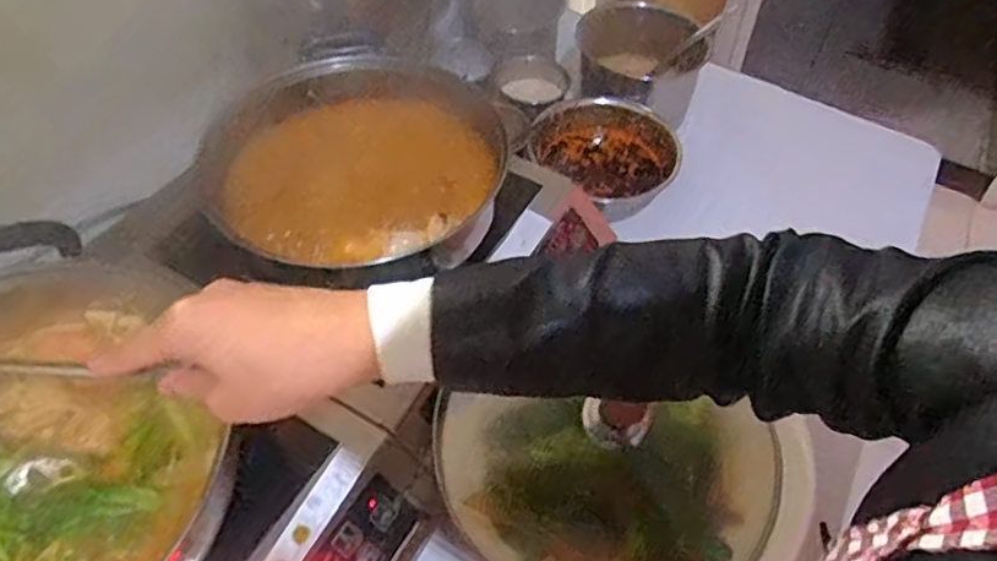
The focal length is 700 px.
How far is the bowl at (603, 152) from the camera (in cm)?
89.5
